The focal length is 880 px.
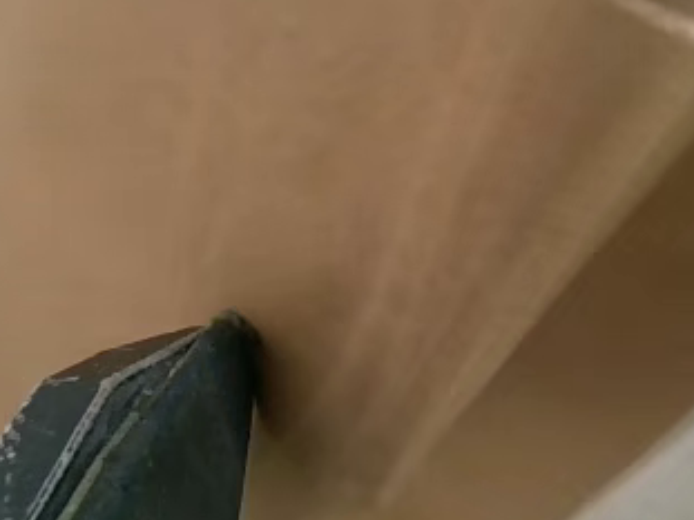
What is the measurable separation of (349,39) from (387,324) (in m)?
0.025

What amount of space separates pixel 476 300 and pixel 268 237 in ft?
0.086

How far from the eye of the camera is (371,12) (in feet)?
0.244

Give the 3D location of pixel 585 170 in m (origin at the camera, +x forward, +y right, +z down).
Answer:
(0.062, 0.017, -0.006)

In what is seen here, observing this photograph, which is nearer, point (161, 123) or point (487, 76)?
point (487, 76)

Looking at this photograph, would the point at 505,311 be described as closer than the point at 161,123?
Yes

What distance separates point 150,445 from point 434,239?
0.090ft

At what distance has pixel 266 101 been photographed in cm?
8.8

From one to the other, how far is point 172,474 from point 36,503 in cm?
1.2

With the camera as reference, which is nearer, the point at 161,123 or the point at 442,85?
the point at 442,85

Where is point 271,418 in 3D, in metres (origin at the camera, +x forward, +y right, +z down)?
(0.093, -0.008, 0.017)

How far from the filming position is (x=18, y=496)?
6.3cm

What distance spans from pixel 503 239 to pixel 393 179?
12 mm

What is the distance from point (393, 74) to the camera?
73 millimetres

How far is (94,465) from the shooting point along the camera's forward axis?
66 mm

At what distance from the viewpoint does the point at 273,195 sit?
88 mm

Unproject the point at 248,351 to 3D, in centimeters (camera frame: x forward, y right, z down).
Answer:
(9.2, -1.0, 0.9)

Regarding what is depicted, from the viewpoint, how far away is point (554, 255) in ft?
0.218

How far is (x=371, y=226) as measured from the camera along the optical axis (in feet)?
0.251

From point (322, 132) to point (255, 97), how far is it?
1.1 cm

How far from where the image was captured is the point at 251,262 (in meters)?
0.092
